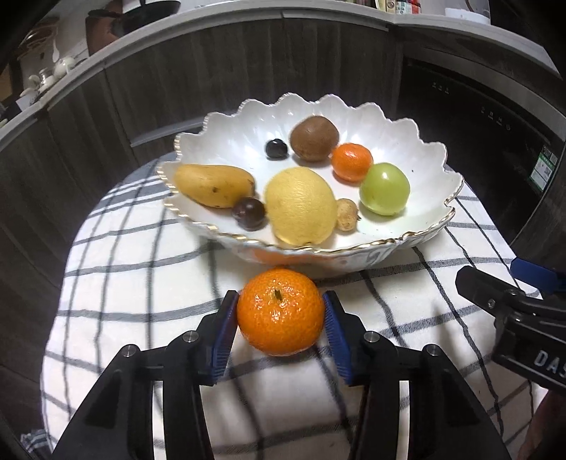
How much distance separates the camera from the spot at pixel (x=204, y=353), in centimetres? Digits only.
6.8
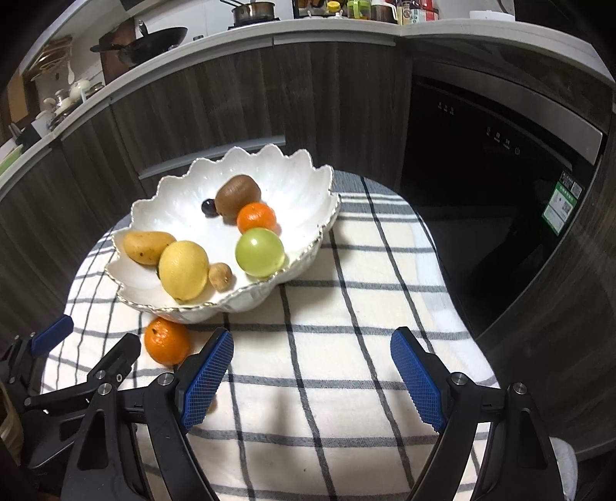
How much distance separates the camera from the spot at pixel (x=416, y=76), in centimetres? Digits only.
47.2
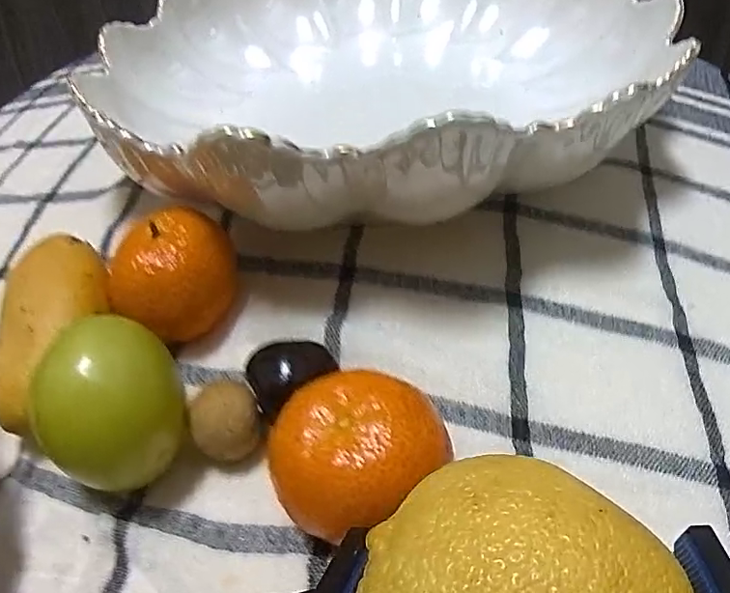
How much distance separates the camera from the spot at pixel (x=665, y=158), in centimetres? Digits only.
26.2
